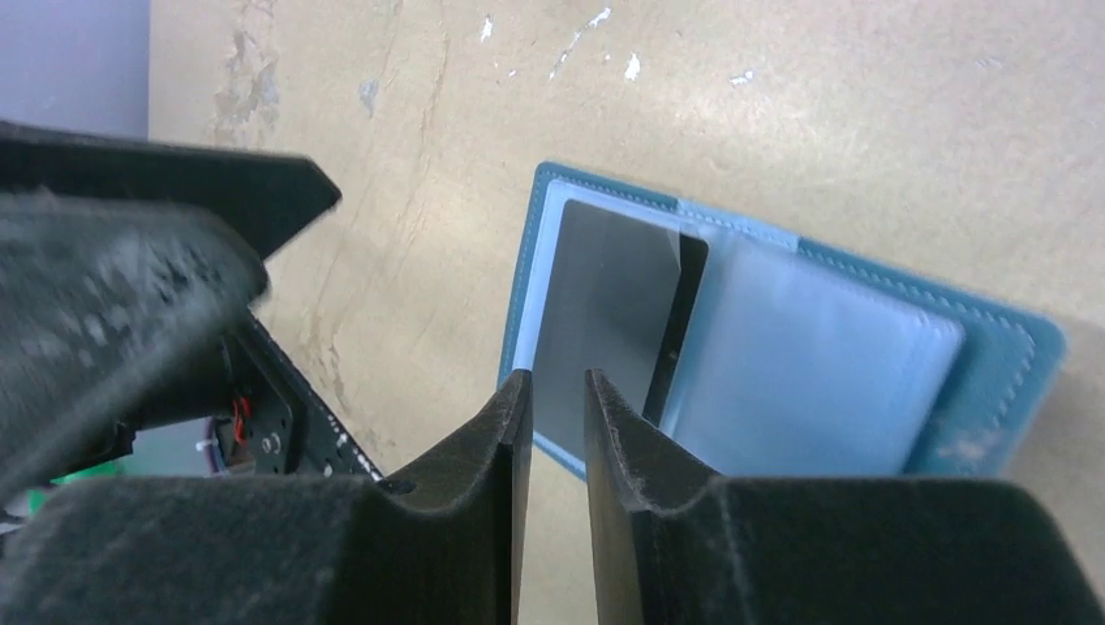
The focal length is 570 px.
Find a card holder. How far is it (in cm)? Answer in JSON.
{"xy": [838, 367], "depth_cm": 12.9}
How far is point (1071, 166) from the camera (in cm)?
11.3
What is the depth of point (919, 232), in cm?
13.2
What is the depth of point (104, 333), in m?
0.072
